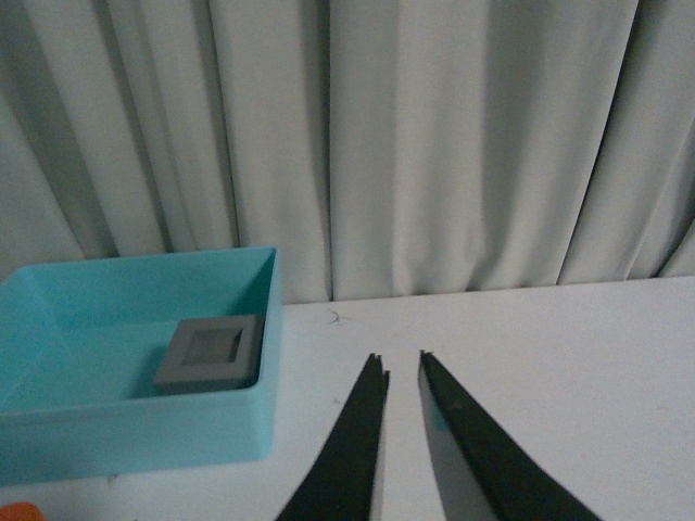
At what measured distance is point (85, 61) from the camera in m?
0.418

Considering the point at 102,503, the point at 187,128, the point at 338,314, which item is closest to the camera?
the point at 102,503

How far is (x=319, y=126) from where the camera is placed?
478mm

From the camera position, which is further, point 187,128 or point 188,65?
point 187,128

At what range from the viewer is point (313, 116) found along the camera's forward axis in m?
0.470

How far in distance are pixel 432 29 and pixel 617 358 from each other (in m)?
0.422

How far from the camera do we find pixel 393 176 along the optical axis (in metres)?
0.496

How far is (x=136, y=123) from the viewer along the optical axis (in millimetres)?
476

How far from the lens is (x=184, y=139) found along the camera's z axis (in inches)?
18.19

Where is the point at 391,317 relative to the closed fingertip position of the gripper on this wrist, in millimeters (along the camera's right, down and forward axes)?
(50, 47, 484)

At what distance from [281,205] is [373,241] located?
124mm

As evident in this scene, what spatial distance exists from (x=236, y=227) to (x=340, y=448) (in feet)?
1.651

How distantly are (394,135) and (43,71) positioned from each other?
36.7 cm

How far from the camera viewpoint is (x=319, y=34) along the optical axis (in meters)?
0.428

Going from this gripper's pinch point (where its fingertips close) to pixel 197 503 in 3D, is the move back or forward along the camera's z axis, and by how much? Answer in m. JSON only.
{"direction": "forward", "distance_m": 0.276}

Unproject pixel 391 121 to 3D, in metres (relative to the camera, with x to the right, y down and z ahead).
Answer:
(0.046, -0.154, 0.458)

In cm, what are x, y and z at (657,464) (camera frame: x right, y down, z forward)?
(28.4, 18.2, 39.3)

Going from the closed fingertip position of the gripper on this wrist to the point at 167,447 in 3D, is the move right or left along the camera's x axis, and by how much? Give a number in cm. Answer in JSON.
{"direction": "left", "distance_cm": 16.7}

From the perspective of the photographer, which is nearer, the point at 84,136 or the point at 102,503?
the point at 102,503

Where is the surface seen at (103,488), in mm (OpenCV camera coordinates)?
(-222, 203, 388)

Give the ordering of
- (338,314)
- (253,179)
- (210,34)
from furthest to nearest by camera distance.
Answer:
(338,314) > (253,179) > (210,34)

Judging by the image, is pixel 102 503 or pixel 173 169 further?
pixel 173 169

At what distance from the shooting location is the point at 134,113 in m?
0.470

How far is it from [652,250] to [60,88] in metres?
0.757

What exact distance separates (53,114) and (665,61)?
644 mm

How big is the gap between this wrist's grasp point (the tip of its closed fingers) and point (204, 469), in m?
0.375

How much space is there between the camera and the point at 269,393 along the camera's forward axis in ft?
1.334
